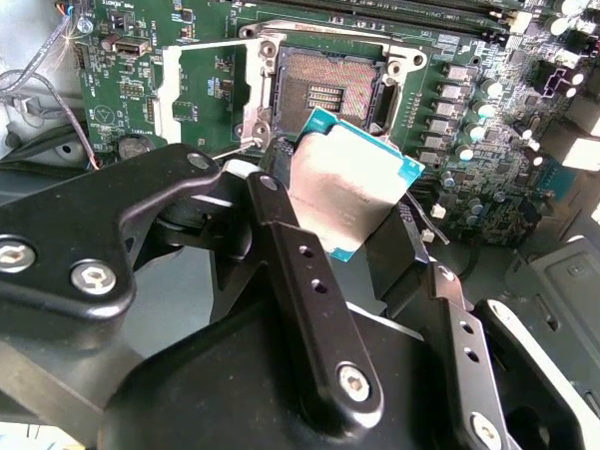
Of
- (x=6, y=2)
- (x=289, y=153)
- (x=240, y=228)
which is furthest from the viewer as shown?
(x=6, y=2)

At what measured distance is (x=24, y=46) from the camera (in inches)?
9.03

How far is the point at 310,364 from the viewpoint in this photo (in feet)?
0.210

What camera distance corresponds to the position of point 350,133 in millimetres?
143

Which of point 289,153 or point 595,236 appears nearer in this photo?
point 289,153

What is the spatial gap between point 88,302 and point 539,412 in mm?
100

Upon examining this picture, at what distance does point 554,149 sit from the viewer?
0.228m

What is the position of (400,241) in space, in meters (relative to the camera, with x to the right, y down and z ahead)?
(0.035, 0.006, 0.137)

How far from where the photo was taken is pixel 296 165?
14.3 cm

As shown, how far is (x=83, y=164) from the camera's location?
27.6 centimetres

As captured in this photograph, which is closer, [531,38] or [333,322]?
[333,322]

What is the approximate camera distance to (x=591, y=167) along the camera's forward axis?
8.59 inches

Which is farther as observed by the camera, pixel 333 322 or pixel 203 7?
pixel 203 7

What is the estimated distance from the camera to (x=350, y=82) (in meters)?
0.221

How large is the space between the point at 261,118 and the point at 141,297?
12.1 centimetres

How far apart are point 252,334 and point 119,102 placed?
0.695ft

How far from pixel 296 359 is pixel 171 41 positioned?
0.202 meters

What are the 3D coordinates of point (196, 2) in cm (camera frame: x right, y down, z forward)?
(-5.4, -11.5, 20.1)

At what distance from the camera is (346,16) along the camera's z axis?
20.2 centimetres

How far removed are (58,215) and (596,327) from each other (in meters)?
0.230

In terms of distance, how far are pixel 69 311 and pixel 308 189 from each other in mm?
97

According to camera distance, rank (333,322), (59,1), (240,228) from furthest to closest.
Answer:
(59,1)
(240,228)
(333,322)

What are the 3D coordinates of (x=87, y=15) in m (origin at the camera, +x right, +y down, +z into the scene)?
(-0.113, -0.111, 0.206)
